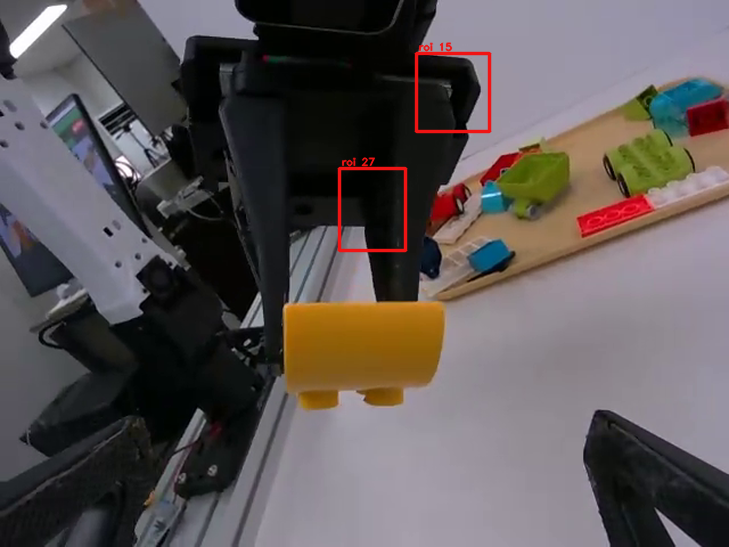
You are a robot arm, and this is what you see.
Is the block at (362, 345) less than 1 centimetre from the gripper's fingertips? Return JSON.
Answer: {"result": false}
